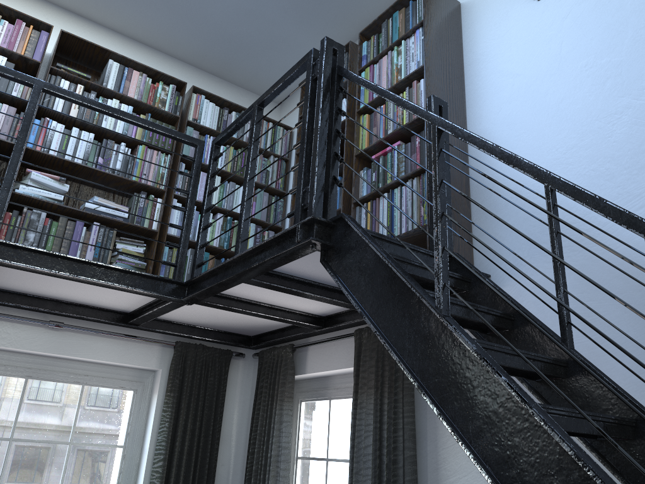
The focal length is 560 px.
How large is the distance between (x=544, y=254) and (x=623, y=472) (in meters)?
0.92

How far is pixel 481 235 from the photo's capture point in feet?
8.38

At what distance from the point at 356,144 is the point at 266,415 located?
68.3 inches

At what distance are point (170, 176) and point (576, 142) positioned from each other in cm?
260

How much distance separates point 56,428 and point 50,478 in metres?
0.27

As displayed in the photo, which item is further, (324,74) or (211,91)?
(211,91)

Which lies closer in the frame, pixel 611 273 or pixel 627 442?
pixel 627 442

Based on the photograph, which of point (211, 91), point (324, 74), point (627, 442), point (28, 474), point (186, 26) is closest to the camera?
point (627, 442)

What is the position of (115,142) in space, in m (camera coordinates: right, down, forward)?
(-1.36, -0.51, 3.66)

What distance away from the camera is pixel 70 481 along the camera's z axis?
323 centimetres

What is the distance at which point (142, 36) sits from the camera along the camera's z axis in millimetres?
4124

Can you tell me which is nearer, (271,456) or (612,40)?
(612,40)

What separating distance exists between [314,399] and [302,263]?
56.1 inches

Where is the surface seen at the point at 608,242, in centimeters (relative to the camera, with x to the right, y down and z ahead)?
(105, 9, 204)

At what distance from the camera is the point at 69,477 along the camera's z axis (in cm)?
323

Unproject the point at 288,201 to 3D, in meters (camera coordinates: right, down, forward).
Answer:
(-0.25, -0.13, 4.21)

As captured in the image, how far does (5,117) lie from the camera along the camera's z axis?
322 cm

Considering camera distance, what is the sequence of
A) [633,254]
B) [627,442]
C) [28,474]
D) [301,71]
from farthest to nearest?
[28,474], [301,71], [633,254], [627,442]

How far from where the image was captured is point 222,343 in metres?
3.85

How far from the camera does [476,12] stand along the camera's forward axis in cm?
302

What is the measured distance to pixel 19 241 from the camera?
3.07 metres

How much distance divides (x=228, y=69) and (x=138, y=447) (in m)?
2.80

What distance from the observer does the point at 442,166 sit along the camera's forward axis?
1.63 metres
